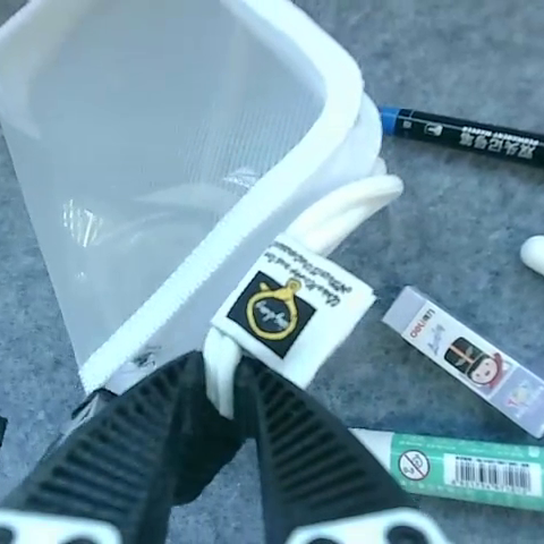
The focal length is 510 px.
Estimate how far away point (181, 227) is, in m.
0.24
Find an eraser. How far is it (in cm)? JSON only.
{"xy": [474, 359], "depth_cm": 16.5}
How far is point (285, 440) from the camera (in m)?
0.10
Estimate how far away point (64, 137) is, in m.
0.28
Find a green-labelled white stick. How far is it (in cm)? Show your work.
Position in the image: (476, 472)
Edges: (471, 501), (477, 441)
Size in pixels = sqrt((477 - 471)^2 + (501 - 441)^2) = 60 px
True size ≈ 1.9 cm
Depth = focal length * true size / size in pixels = 510 * 1.9 / 60 = 16.1 cm
